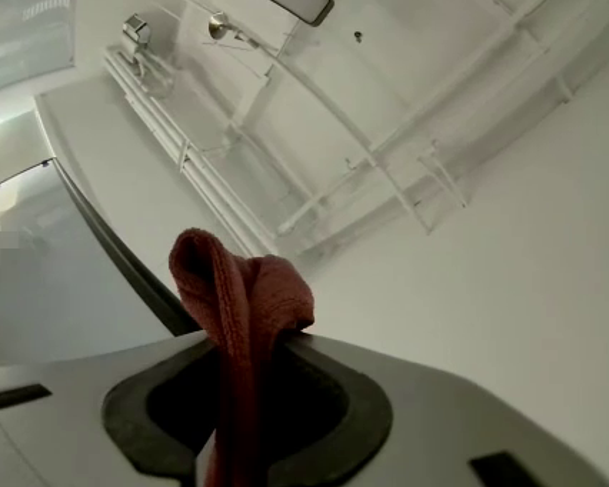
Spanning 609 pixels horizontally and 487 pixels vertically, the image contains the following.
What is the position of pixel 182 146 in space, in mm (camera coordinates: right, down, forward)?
(-1065, -876, 1585)

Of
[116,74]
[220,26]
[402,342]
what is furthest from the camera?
[116,74]

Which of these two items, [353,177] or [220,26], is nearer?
[220,26]

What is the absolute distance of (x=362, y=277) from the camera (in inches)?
53.94

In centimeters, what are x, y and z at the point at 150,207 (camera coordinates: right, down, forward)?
(-145.2, -32.8, 168.4)

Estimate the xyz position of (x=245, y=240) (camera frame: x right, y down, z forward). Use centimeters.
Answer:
(-53.9, -2.2, 191.5)

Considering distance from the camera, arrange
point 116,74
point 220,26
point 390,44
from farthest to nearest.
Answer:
point 116,74 > point 390,44 > point 220,26

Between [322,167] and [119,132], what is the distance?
2.290 m

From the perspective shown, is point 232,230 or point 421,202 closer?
point 421,202

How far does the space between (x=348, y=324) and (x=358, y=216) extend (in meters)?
0.997

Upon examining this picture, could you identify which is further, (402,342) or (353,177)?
(353,177)

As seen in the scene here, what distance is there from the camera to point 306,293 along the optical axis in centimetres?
11.0

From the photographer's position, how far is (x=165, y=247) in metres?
1.688

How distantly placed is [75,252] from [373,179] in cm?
247.8

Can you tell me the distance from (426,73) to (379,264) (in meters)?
1.326

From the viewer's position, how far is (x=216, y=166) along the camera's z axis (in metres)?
2.164

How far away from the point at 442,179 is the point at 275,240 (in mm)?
1387

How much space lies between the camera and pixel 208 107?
226.6 centimetres

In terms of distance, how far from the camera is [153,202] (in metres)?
1.713

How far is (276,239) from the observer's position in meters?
1.958

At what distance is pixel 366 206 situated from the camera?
1.713m

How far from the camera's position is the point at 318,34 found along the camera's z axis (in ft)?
4.342

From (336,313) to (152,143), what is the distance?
2.466 m
